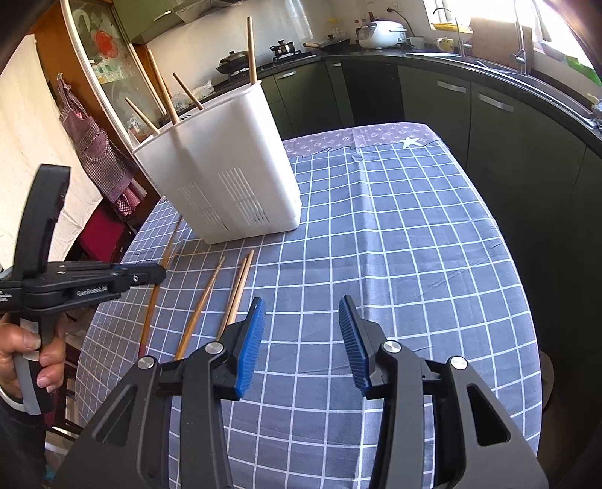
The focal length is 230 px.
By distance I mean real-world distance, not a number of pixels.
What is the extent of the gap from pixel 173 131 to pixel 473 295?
28.8 cm

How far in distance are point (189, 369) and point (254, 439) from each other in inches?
4.87

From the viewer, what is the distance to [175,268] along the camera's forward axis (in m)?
0.283

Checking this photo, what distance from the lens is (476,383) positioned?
5.0cm

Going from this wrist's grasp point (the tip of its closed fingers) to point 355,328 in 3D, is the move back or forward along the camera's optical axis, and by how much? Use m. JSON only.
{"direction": "back", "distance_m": 0.040}

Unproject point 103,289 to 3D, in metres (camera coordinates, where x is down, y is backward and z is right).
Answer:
(0.029, -0.118, -0.138)

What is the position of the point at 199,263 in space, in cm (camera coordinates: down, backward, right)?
(1.9, -27.3, -12.5)

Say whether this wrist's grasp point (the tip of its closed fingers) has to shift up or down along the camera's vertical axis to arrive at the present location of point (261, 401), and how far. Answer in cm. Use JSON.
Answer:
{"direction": "down", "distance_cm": 8.3}

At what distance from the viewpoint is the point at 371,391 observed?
0.207ft

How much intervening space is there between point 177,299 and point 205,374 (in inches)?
8.54

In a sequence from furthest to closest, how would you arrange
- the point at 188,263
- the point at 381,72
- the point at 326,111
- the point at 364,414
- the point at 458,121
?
the point at 326,111, the point at 381,72, the point at 458,121, the point at 188,263, the point at 364,414

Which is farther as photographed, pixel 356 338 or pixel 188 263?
pixel 188 263

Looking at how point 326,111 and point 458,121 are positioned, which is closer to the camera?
point 458,121

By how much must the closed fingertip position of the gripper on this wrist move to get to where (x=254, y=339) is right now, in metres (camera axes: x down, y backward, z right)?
(0.003, 0.036, -0.020)

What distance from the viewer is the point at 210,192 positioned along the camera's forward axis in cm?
21.7

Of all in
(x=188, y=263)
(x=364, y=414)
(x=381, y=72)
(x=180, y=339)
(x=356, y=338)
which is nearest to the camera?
(x=356, y=338)

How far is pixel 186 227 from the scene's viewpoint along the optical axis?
0.341 metres

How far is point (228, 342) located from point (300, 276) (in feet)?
0.445

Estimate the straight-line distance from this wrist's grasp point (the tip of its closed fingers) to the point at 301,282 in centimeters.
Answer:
8.3

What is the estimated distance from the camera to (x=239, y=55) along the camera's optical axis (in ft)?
4.074

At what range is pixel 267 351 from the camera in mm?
178

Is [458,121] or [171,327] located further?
[458,121]

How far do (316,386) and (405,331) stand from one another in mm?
78

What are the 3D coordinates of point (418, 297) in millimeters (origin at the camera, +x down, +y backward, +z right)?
(40, -167, 97)

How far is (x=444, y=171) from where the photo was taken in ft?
0.815

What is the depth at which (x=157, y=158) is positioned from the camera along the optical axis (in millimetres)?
182

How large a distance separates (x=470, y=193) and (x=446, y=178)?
0.040 meters
